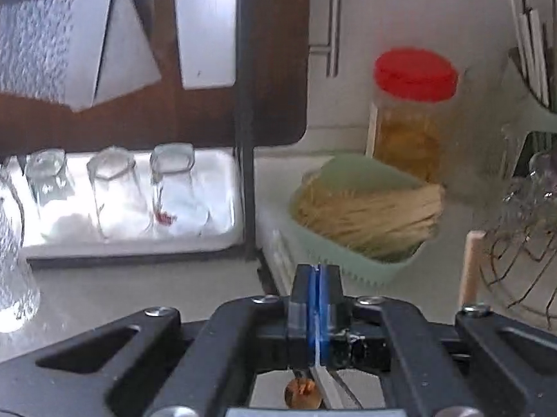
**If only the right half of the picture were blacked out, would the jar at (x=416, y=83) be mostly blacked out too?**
Yes.

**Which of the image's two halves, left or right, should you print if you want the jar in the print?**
Right.

